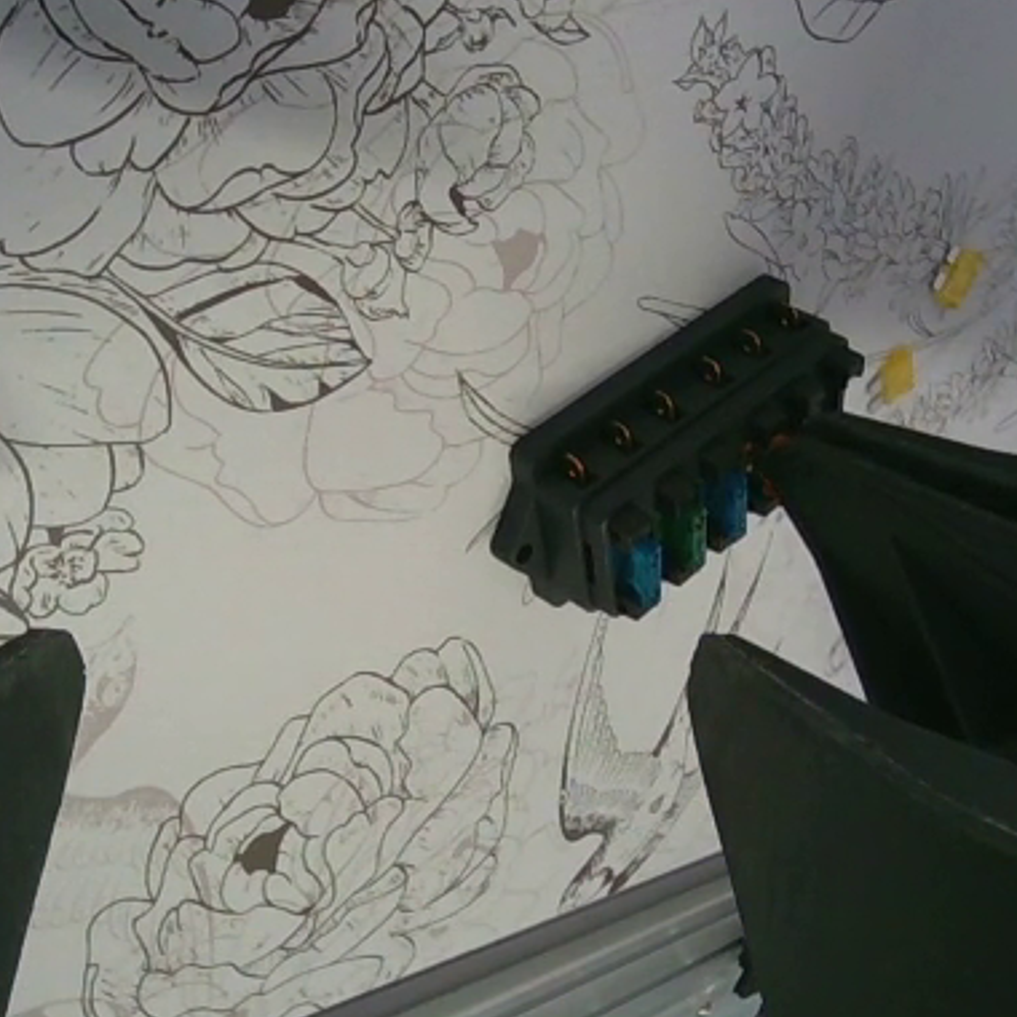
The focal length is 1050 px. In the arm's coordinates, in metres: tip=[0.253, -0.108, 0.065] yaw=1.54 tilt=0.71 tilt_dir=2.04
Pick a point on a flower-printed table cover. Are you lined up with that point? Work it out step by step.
Flower-printed table cover: at (105, 260)
Going straight down, the gripper lands at: (158, 481)
Offset right in the image ~ -0.004 m
Offset up in the image ~ 0.042 m
Image right, in the arm's axes = (cos(yaw), sin(yaw)) = (cos(1.54), sin(1.54)) = (0.031, 1.000)
Image up, in the arm's axes = (-sin(yaw), cos(yaw)) = (-1.000, 0.031)
Move = offset right * image right + offset up * image up = -0.004 * (0.031, 1.000) + 0.042 * (-1.000, 0.031) = (-0.042, -0.003) m
Goal = tip + move = (0.253, -0.108) + (-0.042, -0.003) = (0.211, -0.111) m
Length of the move = sqrt((-0.042)**2 + (-0.003)**2) = 0.042 m
Lined up (within 0.02 m)? 0.042 >= 0.02, so no
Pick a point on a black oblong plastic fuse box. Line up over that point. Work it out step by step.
Black oblong plastic fuse box: at (635, 480)
Going straight down, the gripper lands at: (158, 481)
Offset right in the image ~ 0.105 m
Offset up in the image ~ -0.025 m
Image right, in the arm's axes = (cos(yaw), sin(yaw)) = (cos(1.54), sin(1.54)) = (0.031, 1.000)
Image up, in the arm's axes = (-sin(yaw), cos(yaw)) = (-1.000, 0.031)
Move = offset right * image right + offset up * image up = 0.105 * (0.031, 1.000) + (-0.025) * (-1.000, 0.031) = (0.028, 0.104) m
Goal = tip + move = (0.253, -0.108) + (0.028, 0.104) = (0.281, -0.004) m
Length of the move = sqrt(0.028**2 + 0.104**2) = 0.108 m
Lined up before moving (within 0.02 m)? 0.108 >= 0.02, so no
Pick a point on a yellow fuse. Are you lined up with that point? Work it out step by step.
Yellow fuse: at (962, 268)
Going straight down, the gripper lands at: (158, 481)
Offset right in the image ~ 0.286 m
Offset up in the image ~ -0.016 m (measured in the arm's xy plane; from this camera angle, the point appears above the landing spot)
Image right, in the arm's axes = (cos(yaw), sin(yaw)) = (cos(1.54), sin(1.54)) = (0.031, 1.000)
Image up, in the arm's axes = (-sin(yaw), cos(yaw)) = (-1.000, 0.031)
Move = offset right * image right + offset up * image up = 0.286 * (0.031, 1.000) + (-0.016) * (-1.000, 0.031) = (0.025, 0.286) m
Goal = tip + move = (0.253, -0.108) + (0.025, 0.286) = (0.278, 0.178) m
Length of the move = sqrt(0.025**2 + 0.286**2) = 0.287 m
Lined up (within 0.02 m)? 0.287 >= 0.02, so no
